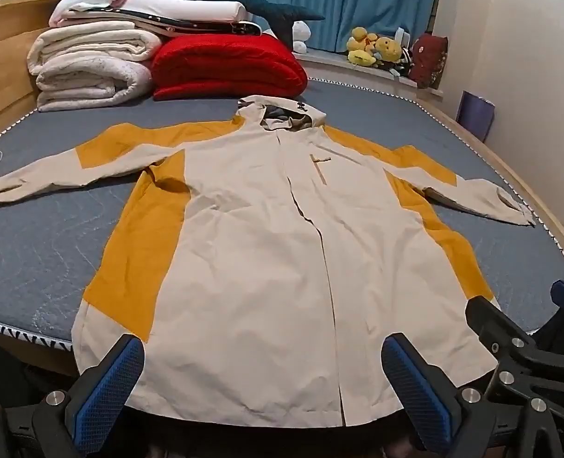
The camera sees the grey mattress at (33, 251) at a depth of 32.8 cm.
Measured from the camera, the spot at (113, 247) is 34.2 cm away.
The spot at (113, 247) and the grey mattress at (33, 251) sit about 17.1 cm from each other.
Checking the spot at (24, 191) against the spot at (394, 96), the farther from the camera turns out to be the spot at (394, 96).
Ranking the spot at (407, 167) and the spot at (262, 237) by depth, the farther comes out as the spot at (407, 167).
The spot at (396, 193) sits 59.0 cm from the camera.
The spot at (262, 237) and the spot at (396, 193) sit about 35.6 cm from each other.
